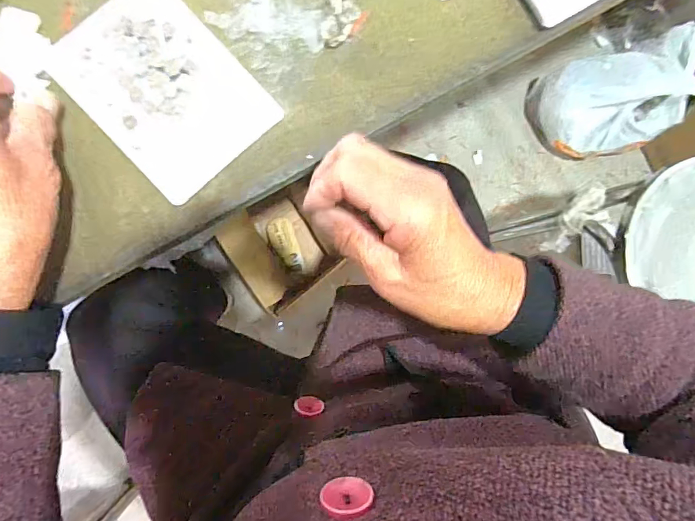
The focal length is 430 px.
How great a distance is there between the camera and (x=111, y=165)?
286 mm

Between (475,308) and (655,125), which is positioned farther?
(655,125)

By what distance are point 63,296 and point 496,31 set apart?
0.351 m

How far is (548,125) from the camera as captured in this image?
1040 mm

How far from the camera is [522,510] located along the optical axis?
16.2 cm

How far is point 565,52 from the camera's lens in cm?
114.3

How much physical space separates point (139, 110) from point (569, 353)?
0.314 m

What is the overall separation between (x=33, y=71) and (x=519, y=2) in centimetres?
33.9

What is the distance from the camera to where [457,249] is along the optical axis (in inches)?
9.17

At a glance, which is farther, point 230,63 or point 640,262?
point 640,262

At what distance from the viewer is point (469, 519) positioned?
0.166 meters

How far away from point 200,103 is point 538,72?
100.1cm

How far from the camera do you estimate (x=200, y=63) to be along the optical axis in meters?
0.296

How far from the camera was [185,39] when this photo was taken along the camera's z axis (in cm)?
29.9

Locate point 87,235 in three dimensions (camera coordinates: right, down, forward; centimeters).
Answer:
(-16.9, -1.6, 28.5)

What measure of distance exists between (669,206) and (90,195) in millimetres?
692

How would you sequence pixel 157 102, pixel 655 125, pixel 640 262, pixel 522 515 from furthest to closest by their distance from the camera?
1. pixel 655 125
2. pixel 640 262
3. pixel 157 102
4. pixel 522 515

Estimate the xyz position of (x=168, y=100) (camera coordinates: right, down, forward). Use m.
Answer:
(-0.118, -0.105, 0.292)

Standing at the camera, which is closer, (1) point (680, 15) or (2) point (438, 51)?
(2) point (438, 51)

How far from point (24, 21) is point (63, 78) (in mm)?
44

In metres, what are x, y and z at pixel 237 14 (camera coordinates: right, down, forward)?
(-0.075, -0.169, 0.308)

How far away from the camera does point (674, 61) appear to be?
856 millimetres

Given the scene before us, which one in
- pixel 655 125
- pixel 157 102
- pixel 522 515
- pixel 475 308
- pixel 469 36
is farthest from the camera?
pixel 655 125
